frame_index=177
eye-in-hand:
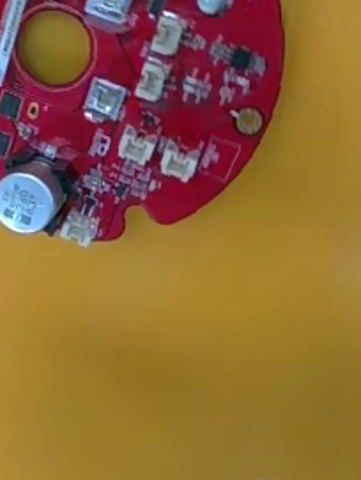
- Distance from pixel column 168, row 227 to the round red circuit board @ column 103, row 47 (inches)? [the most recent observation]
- 2.2 inches
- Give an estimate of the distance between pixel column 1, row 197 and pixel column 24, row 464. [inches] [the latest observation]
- 4.5 inches
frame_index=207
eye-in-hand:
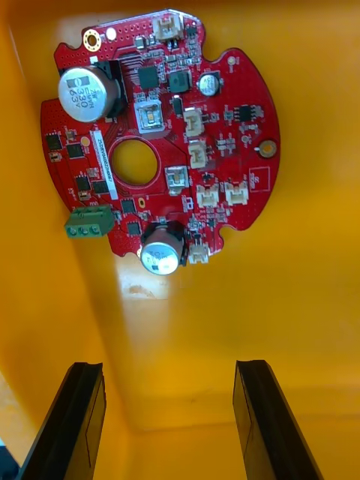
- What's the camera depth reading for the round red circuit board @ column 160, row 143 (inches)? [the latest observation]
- 4.3 inches
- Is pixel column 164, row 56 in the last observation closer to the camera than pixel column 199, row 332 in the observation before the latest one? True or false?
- True
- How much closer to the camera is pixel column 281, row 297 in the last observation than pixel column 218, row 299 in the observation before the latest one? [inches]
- 2.1 inches
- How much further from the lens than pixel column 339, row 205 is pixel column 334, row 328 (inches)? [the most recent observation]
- 1.6 inches
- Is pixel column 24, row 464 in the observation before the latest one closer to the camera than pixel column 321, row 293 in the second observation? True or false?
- False
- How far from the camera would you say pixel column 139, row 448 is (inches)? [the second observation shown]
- 8.6 inches
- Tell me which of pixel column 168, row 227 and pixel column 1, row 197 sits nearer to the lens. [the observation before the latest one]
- Pixel column 1, row 197
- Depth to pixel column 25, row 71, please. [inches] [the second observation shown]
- 4.1 inches
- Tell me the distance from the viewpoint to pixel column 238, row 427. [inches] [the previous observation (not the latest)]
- 9.1 inches
